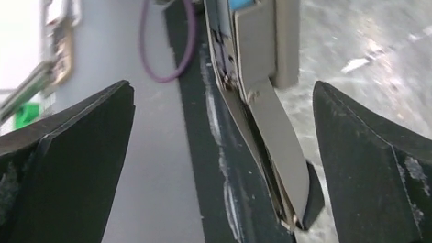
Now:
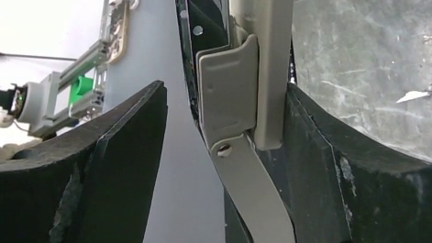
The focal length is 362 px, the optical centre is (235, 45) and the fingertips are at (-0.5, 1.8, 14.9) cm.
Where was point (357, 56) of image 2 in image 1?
[303, 37]
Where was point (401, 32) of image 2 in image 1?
[338, 10]
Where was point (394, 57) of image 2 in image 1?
[335, 33]
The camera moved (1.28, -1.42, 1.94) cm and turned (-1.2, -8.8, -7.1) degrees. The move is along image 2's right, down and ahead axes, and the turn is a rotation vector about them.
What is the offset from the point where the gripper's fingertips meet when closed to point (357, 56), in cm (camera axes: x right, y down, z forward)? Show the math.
In image 1: (303, 37)
Lens distortion: small
With the camera's turn undone = (303, 37) rotated by (1.2, 8.8, 7.1) degrees = (364, 41)
Parallax in y = 41 - 56 = -15 px
Pixels from centre = 41 - 45 = -4 px
Depth = (focal length * move down - pixels from centre * move ahead) / parallax = (362 * (-1.42) - (-4) * 1.94) / (-15) = (-514.04 - (-7.76)) / (-15) = -506.28 / (-15) = 33.8 cm
Right of the camera = (x - centre x) * depth / focal length = (357 - 235) * 33.8 / 362 = 11.4 cm
Down from the camera = (y - centre y) * depth / focal length = (56 - 45) * 33.8 / 362 = 1.0 cm
From the fingertips = (right, down, depth) - fingertips = (11.4, 1.0, 33.8) - (-0.5, 1.8, 14.9) = (11.9, -0.8, 18.9) cm
Between the fingers? no
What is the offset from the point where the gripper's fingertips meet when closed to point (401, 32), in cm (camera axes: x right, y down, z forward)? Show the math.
In image 1: (338, 10)
Lens distortion: small
With the camera's turn undone = (338, 10) rotated by (1.2, 8.8, 7.1) degrees = (406, 17)
Parallax in y = 17 - 32 = -15 px
Pixels from centre = 17 - 45 = -28 px
Depth = (focal length * move down - pixels from centre * move ahead) / parallax = (362 * (-1.42) - (-28) * 1.94) / (-15) = (-514.04 - (-54.32)) / (-15) = -459.72 / (-15) = 30.6 cm
Right of the camera = (x - centre x) * depth / focal length = (401 - 235) * 30.6 / 362 = 14.0 cm
Down from the camera = (y - centre y) * depth / focal length = (32 - 45) * 30.6 / 362 = -1.1 cm
From the fingertips = (right, down, depth) - fingertips = (14.0, -1.1, 30.6) - (-0.5, 1.8, 14.9) = (14.5, -2.9, 15.7) cm
Between the fingers? no
